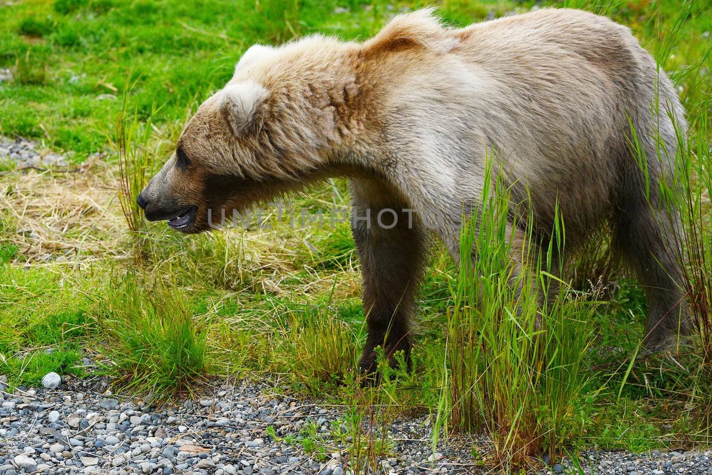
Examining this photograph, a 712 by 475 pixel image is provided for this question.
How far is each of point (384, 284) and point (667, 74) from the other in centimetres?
235

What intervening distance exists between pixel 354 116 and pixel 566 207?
1241 millimetres

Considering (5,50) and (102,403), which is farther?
(5,50)

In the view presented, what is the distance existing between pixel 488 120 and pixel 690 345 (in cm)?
171

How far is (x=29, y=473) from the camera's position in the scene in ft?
11.8

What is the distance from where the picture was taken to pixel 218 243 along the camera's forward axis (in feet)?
18.3

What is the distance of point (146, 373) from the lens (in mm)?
4329

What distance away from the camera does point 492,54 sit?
4.18 m

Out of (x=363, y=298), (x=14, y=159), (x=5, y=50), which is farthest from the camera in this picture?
(x=5, y=50)

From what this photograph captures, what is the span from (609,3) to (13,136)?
4960 mm

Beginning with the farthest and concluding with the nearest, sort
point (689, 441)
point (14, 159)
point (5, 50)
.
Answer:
point (5, 50)
point (14, 159)
point (689, 441)

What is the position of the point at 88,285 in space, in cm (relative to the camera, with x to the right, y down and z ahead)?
(-174, 31, 519)

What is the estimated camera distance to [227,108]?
4.13m

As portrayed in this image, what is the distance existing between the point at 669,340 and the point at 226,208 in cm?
256

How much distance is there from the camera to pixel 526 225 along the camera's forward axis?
4018 mm

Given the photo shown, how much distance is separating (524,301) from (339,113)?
1302 mm

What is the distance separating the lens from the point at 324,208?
6.21 m

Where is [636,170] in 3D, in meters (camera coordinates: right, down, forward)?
(1.52, -0.36, 4.42)

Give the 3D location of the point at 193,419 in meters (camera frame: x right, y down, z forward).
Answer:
(-0.84, 0.94, 4.16)

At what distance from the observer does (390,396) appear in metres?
3.79

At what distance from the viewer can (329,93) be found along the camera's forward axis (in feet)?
13.4

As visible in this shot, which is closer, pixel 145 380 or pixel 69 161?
pixel 145 380

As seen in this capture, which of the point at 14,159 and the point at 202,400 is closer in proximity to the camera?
the point at 202,400
